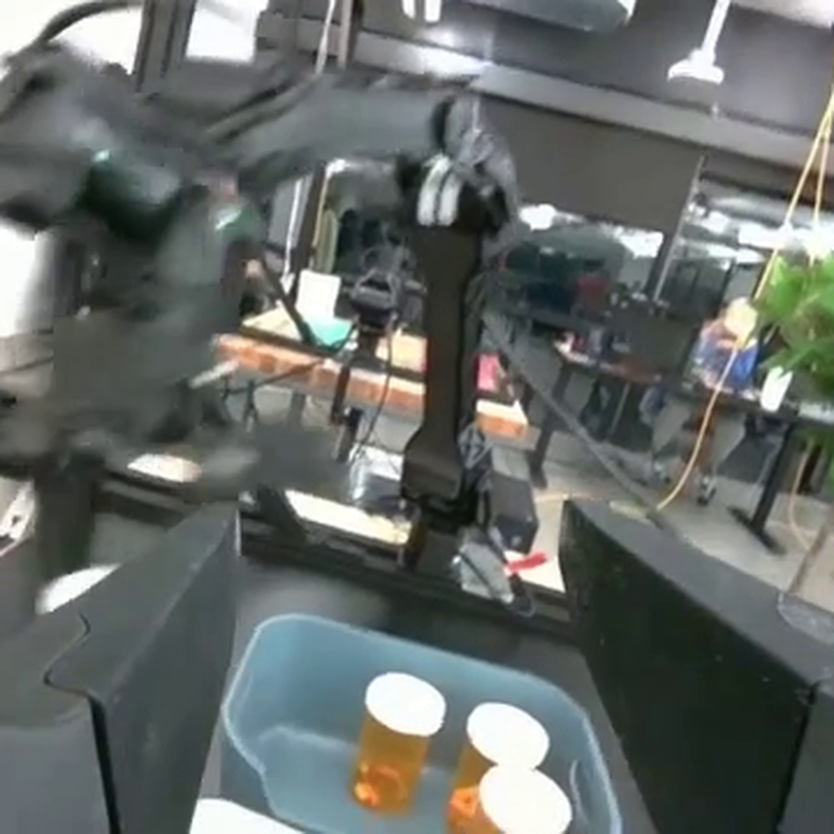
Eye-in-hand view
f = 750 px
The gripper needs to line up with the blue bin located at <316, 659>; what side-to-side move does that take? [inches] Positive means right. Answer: -1.2
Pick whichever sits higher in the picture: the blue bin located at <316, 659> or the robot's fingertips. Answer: the robot's fingertips
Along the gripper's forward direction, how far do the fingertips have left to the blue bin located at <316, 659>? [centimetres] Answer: 29.7
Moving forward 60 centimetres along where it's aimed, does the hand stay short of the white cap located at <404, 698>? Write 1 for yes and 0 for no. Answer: 0
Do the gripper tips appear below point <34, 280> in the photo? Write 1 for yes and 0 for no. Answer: 1
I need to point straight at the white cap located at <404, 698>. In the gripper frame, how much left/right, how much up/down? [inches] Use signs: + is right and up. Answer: (0.9, -10.2)
